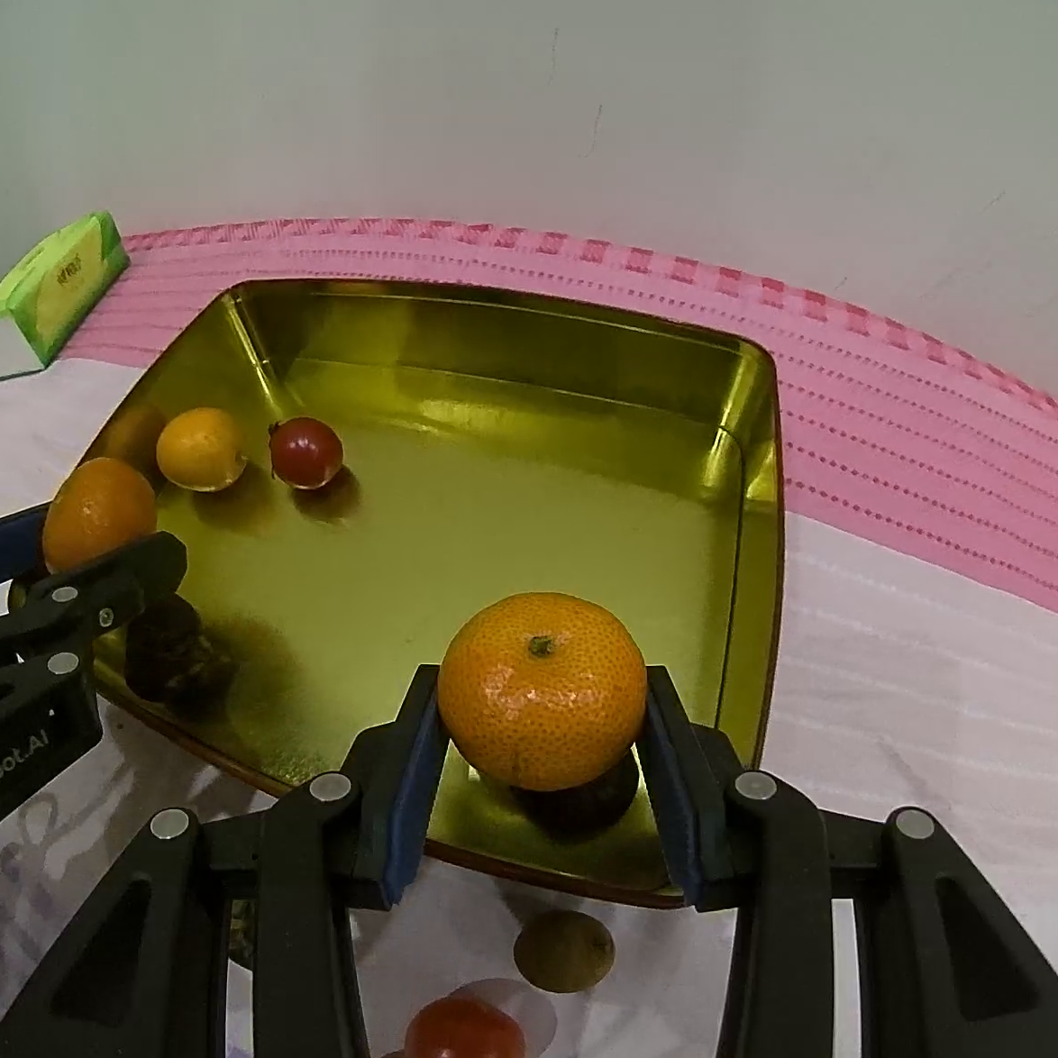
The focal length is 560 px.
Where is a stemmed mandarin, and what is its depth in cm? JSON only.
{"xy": [542, 688], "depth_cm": 9.5}
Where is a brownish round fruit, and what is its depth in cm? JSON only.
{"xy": [565, 951], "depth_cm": 10.9}
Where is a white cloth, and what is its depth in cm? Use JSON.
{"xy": [949, 719], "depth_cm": 15.4}
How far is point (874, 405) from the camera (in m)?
0.229
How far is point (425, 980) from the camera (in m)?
0.118
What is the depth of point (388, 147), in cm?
27.0
